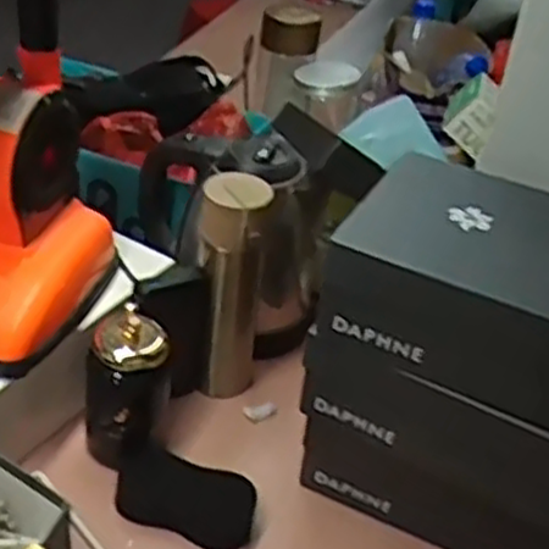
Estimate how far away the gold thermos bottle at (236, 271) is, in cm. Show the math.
Edge pixels: (239, 172), (216, 397)
True size ~ 22.7 cm
Apparent size = sqrt((239 - 216)**2 + (397 - 172)**2) = 226 px
Focal length ~ 880 px
Distance = focal length * true size / apparent size = 880 * 22.7 / 226 = 88.4 cm
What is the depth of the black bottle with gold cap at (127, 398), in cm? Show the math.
Edge pixels: (119, 310), (116, 470)
True size ~ 14.7 cm
Apparent size = sqrt((119 - 116)**2 + (470 - 310)**2) = 160 px
Distance = focal length * true size / apparent size = 880 * 14.7 / 160 = 80.8 cm
